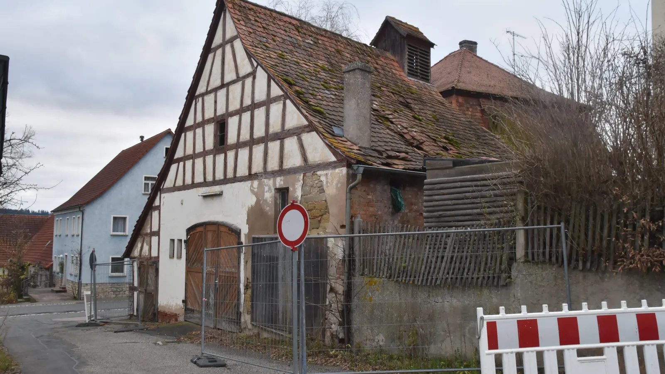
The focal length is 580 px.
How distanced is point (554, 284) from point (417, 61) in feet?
42.9

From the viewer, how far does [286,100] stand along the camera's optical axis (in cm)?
1246

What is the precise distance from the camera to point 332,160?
36.4 feet

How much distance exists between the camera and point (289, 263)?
317 inches

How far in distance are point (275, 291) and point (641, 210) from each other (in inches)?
187

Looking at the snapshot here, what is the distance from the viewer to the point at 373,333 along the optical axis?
7.61m

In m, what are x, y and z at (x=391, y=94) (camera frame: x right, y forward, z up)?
(1.58, 15.46, 2.46)

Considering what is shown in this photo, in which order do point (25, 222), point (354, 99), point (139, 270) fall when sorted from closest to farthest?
point (354, 99)
point (139, 270)
point (25, 222)

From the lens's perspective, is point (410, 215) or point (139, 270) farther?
point (139, 270)

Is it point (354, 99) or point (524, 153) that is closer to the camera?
point (524, 153)

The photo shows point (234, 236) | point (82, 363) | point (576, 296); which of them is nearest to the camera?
point (576, 296)

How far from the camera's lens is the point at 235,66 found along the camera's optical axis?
14.4 metres

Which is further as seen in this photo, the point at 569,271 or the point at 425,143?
the point at 425,143

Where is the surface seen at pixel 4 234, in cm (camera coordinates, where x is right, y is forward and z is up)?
(-2603, 4591, -377)

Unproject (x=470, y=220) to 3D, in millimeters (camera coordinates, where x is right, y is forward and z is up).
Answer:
(2079, 8734, -505)

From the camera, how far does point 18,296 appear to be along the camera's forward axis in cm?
3044

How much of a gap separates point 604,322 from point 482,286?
8.11ft

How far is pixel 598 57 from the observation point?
7582mm

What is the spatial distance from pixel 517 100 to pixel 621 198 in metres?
2.52

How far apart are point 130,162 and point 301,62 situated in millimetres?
22979

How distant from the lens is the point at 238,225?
1369 centimetres

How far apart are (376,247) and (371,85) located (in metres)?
7.33

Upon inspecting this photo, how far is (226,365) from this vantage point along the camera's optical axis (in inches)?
356
